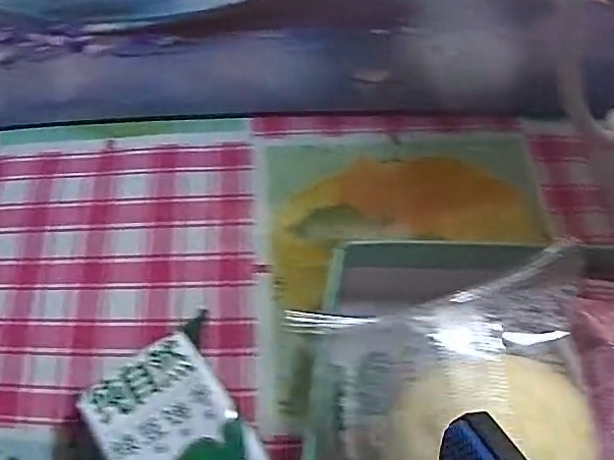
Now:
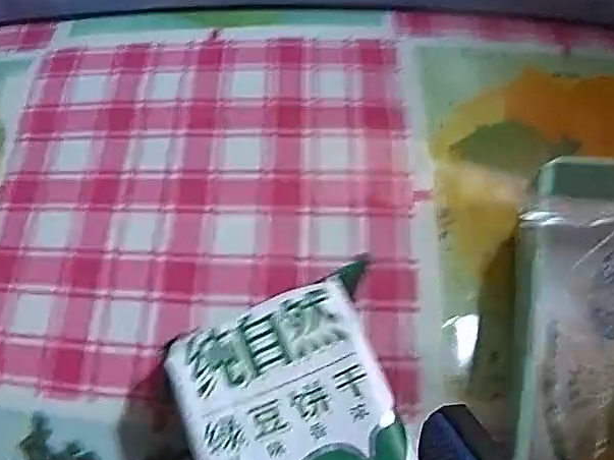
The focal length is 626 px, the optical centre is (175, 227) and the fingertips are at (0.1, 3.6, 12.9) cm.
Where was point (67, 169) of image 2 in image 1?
[1, 257]
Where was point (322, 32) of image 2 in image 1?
[193, 138]
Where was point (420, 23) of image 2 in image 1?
[272, 126]
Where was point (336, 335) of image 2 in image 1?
[188, 369]
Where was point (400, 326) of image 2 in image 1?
[243, 366]
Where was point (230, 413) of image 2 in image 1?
[125, 430]
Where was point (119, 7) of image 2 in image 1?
[37, 121]
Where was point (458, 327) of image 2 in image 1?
[285, 365]
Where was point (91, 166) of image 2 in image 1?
[18, 254]
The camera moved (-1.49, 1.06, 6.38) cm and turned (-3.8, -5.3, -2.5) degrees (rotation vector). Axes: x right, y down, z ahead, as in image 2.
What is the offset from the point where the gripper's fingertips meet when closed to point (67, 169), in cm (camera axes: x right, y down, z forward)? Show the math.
Match in image 1: (1, 257)
Lens distortion: small
With the camera's turn undone = (1, 257) rotated by (3.8, 5.3, 2.5) degrees = (62, 209)
Parallax in y = 209 - 169 = 40 px
Pixels from centre = 209 - 227 = -18 px
Depth = (focal length * move down - pixels from centre * move ahead) / parallax = (626 * 1.06 - (-18) * 6.38) / 40 = (663.56 - (-114.84)) / 40 = 778.4 / 40 = 19.5 cm
Right of the camera = (x - centre x) * depth / focal length = (67 - 175) * 19.5 / 626 = -3.4 cm
Down from the camera = (y - centre y) * depth / focal length = (169 - 227) * 19.5 / 626 = -1.8 cm
Offset = (right, down, depth) - fingertips = (-3.4, -1.8, 19.5) - (0.1, 3.6, 12.9) = (-3.5, -5.4, 6.6) cm
Between the fingers? no
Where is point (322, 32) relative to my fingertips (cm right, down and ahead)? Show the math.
Match in image 1: (193, 138)
Lens distortion: too large to triangulate
Depth: about 19.9 cm
Right of the camera: about 4.9 cm
Down from the camera: about -6.6 cm
Offset = (right, down, depth) - fingertips = (4.9, -6.6, 19.9) - (0.1, 3.6, 12.9) = (4.8, -10.2, 7.0) cm
Between the fingers? no
